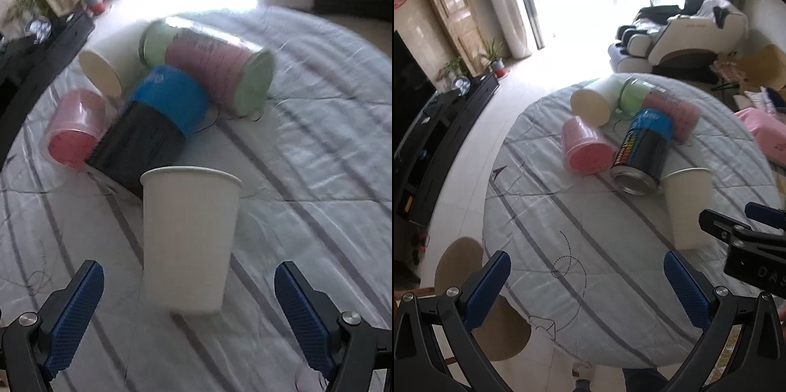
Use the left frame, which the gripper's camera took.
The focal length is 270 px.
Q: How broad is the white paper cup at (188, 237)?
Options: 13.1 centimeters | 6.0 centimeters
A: 6.0 centimeters
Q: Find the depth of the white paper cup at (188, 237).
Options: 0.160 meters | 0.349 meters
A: 0.160 meters
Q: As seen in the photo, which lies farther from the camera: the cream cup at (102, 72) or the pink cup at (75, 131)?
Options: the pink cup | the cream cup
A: the cream cup
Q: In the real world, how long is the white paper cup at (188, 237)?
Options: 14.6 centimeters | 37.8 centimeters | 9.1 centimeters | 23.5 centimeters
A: 9.1 centimeters
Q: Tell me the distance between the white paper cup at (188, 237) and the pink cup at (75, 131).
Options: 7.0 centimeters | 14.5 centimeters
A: 14.5 centimeters
